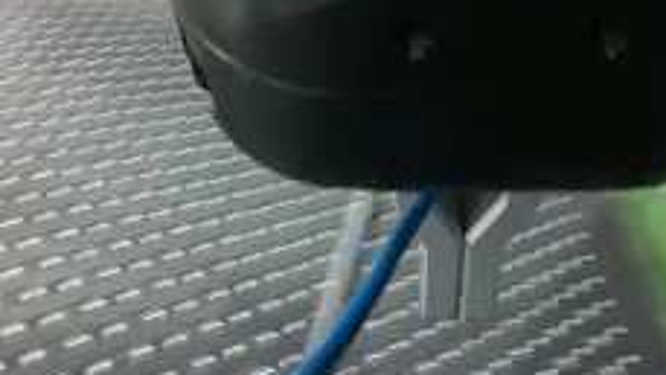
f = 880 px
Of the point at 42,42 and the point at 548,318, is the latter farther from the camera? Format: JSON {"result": false}
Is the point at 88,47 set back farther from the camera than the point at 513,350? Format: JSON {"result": true}
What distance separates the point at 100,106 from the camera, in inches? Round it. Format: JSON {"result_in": 17}
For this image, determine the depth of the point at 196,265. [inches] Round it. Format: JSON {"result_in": 13}
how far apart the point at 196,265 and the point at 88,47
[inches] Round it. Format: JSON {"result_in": 8}
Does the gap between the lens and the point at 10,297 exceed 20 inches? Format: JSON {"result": false}
